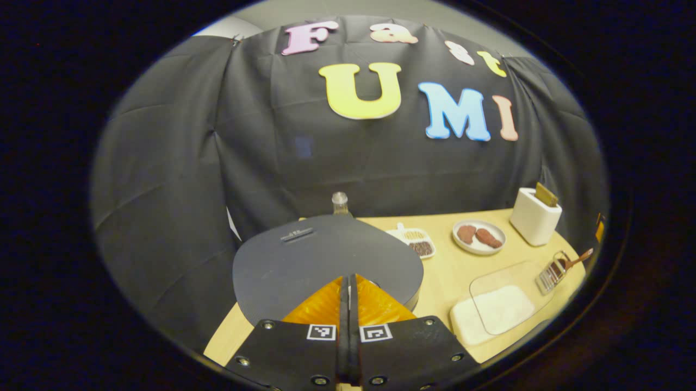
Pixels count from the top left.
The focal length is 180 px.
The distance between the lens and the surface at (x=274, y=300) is 0.131 m.
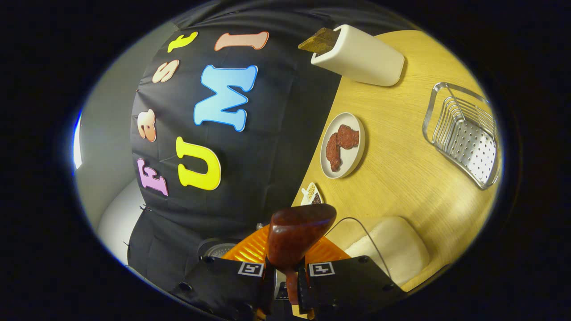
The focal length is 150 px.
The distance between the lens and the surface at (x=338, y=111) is 0.481 m.
